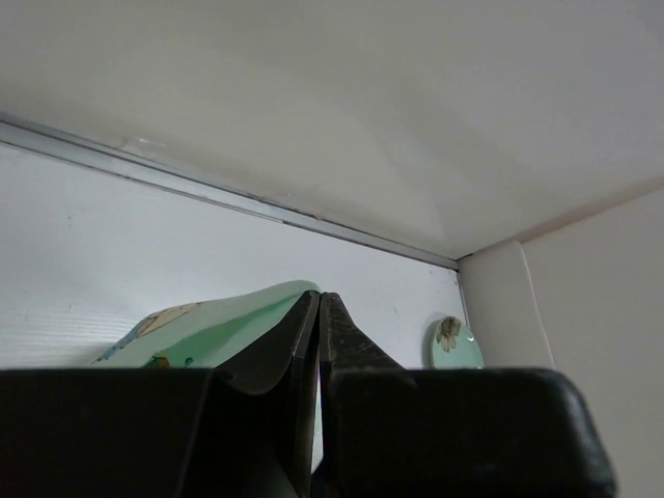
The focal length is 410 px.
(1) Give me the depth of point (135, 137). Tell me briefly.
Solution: Somewhere near 476 mm.
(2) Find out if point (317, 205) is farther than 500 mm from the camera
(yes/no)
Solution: yes
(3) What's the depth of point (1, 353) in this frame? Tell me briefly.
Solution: 352 mm from the camera.
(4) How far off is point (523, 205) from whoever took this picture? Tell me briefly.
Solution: Somewhere near 795 mm.
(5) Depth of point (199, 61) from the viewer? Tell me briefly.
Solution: Roughly 387 mm.
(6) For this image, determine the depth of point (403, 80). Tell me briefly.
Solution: Estimated at 440 mm.
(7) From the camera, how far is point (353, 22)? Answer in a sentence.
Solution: I'd say 367 mm.
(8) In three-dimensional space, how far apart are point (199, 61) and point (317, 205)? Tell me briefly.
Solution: Around 329 mm.
